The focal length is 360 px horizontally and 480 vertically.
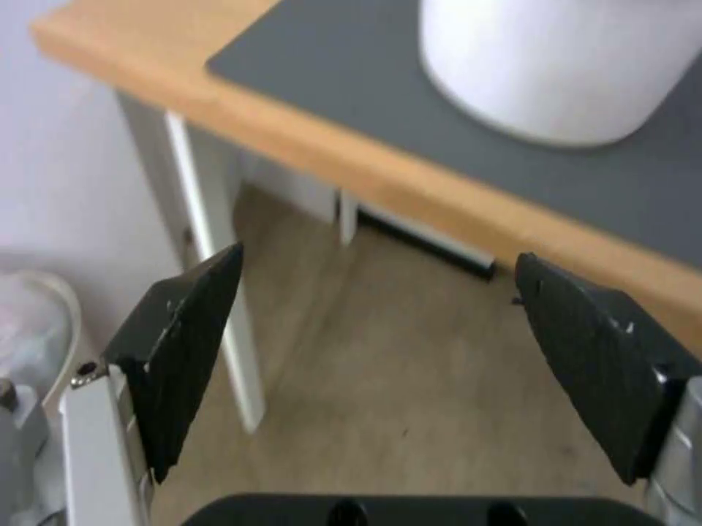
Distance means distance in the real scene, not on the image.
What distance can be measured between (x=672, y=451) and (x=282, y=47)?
297mm

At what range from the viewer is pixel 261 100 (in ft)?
0.829

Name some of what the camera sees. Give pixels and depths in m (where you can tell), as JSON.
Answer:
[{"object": "white table leg", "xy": [243, 358]}, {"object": "bowl", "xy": [556, 66], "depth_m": 0.203}]

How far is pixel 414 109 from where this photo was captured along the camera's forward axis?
0.821 feet

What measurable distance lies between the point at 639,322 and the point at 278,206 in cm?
123.4

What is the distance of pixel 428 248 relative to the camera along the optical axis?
3.896 ft

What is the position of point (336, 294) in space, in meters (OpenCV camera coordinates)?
(-0.040, 0.068, 1.076)

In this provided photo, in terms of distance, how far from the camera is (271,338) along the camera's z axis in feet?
3.294

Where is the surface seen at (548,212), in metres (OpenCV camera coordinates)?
(0.114, -0.022, 0.203)

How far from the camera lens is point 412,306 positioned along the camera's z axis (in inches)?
41.82

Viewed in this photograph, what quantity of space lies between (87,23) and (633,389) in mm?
408

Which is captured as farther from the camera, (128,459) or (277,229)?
(277,229)

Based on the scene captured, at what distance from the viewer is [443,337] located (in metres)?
1.015

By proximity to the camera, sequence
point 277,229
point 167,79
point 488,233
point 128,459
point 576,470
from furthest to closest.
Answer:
point 277,229, point 576,470, point 167,79, point 488,233, point 128,459

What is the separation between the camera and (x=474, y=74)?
239mm

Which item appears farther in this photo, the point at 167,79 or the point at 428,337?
the point at 428,337

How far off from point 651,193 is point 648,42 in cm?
6.6

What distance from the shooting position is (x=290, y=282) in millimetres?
1097
